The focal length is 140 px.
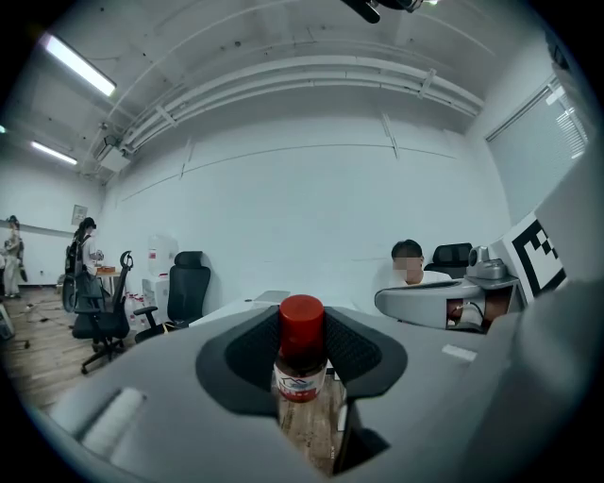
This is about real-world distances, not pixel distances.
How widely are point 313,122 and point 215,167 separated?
1.160m

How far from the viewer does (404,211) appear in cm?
106.4

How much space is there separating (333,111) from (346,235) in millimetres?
1390

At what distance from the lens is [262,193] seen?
1221 mm

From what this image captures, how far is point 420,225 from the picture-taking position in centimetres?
103.5

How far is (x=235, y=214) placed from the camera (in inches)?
48.59

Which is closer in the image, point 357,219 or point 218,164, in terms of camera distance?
point 357,219

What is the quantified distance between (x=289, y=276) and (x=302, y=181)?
0.818 m

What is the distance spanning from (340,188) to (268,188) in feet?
2.063

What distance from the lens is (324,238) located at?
1123 millimetres

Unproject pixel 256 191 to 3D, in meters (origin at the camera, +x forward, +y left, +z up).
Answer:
(1.230, 0.415, 0.436)

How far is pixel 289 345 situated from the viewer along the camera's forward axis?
3.41 inches

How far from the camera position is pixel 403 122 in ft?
3.747

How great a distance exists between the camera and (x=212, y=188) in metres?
1.297

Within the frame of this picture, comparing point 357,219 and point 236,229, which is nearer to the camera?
point 357,219

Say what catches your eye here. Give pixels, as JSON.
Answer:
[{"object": "small bottle", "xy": [300, 363]}]

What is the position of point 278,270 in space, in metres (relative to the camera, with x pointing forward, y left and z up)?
(1.141, 0.187, -0.251)

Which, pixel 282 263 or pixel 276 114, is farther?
pixel 276 114
